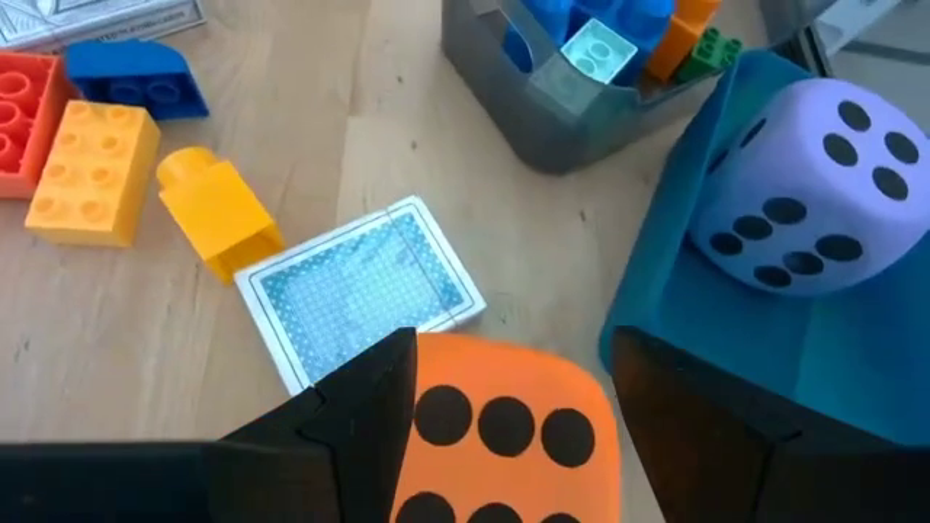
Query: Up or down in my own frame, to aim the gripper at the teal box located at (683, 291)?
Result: down
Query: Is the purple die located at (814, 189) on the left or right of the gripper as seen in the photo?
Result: right
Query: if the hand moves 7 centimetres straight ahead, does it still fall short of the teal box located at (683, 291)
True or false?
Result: true
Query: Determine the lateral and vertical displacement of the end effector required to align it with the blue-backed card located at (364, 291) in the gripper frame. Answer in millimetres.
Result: left: 56 millimetres; down: 28 millimetres
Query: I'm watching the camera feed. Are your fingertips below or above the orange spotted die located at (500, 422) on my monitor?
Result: above
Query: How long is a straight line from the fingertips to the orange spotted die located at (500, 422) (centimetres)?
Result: 3.9 centimetres
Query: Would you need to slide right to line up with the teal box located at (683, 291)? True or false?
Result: true
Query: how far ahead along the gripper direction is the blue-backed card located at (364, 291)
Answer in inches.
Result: 3.7 inches
